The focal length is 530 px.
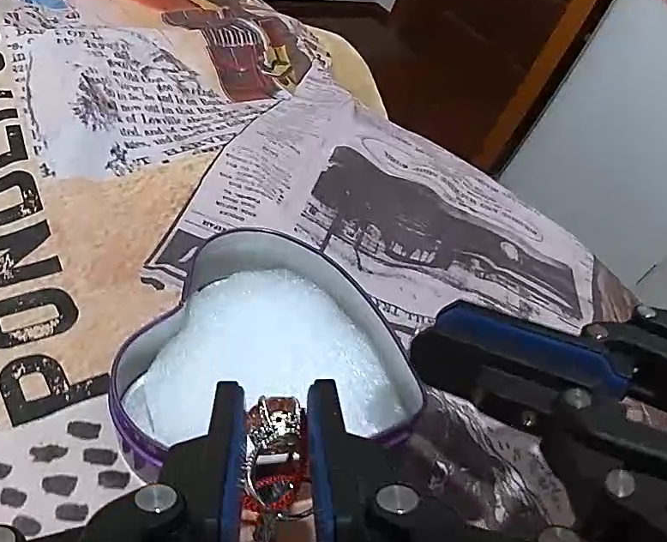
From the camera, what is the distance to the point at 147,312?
0.208m

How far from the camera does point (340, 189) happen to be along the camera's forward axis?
29.0cm

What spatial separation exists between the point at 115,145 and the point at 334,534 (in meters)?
0.245

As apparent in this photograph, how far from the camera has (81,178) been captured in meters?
0.228

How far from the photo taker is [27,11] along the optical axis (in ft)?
1.364

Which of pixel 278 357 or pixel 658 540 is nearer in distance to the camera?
pixel 658 540

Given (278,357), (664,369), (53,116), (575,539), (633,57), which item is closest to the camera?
(575,539)

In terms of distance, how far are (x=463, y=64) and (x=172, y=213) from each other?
1.936 m

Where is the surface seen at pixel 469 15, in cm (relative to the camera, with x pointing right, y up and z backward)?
(54.4, 97.4, -182.0)

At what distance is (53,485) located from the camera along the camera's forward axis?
0.473 feet

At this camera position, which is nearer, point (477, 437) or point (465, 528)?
point (465, 528)

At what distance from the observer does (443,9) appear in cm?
188.6

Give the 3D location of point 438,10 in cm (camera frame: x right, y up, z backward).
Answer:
(44.2, 103.5, -190.6)

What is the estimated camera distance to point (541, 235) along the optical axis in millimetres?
331

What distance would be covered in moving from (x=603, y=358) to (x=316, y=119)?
0.850ft

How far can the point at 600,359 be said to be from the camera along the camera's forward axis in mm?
130

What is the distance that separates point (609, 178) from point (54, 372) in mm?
1230

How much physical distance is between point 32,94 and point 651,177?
1.195 meters

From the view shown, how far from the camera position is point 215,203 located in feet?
0.838

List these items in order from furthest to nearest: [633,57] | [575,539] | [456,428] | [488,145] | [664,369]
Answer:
1. [488,145]
2. [633,57]
3. [456,428]
4. [664,369]
5. [575,539]

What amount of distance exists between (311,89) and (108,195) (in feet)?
0.708

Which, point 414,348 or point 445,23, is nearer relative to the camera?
point 414,348

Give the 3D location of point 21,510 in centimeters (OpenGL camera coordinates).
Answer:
(-9.8, -7.8, -13.4)
